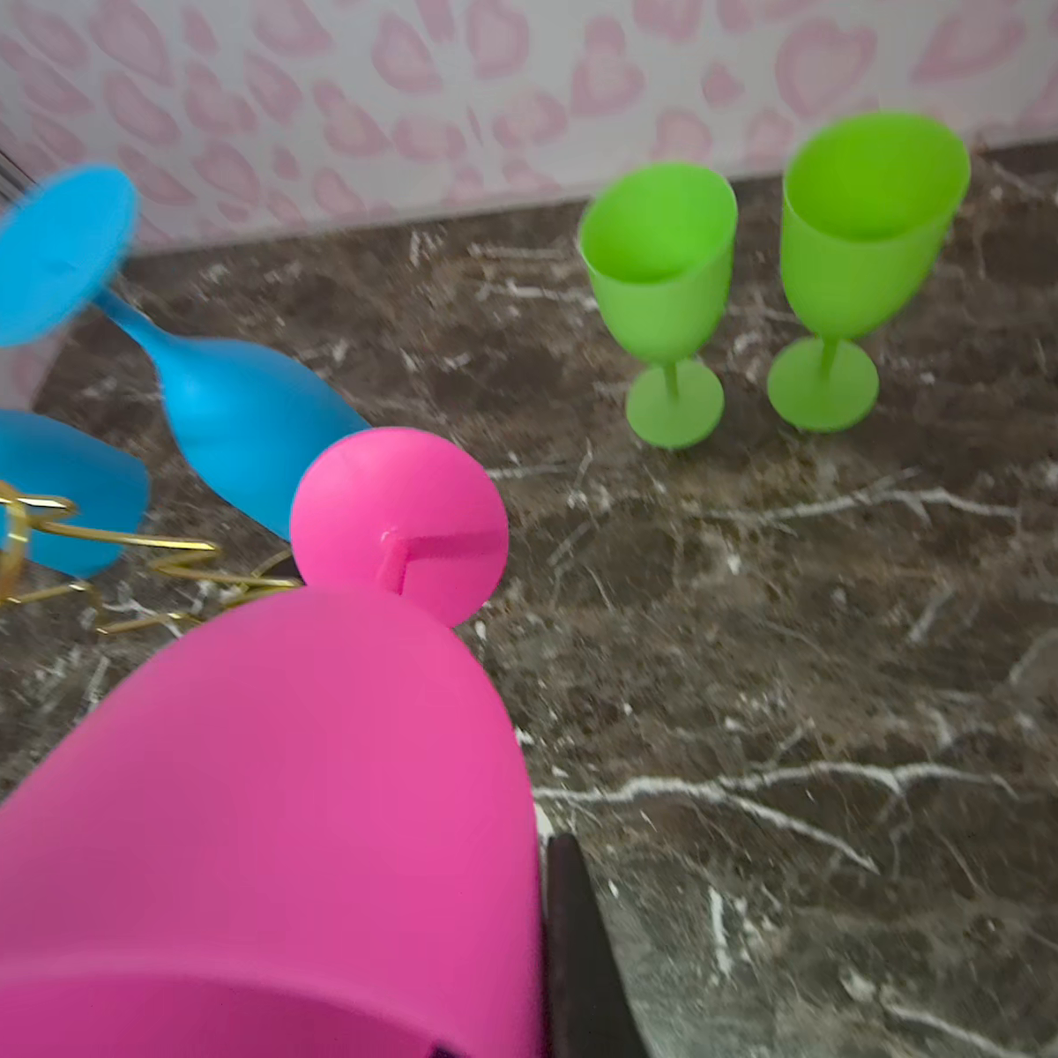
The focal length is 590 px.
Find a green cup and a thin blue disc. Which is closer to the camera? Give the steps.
Green cup: at (659, 226), depth: about 35.8 cm
Thin blue disc: at (55, 248), depth: about 21.7 cm
Compare the depths: 21.7 < 35.8
Closer to the camera: thin blue disc
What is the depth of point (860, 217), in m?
0.34
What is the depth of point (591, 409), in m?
0.49
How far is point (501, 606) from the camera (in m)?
0.45
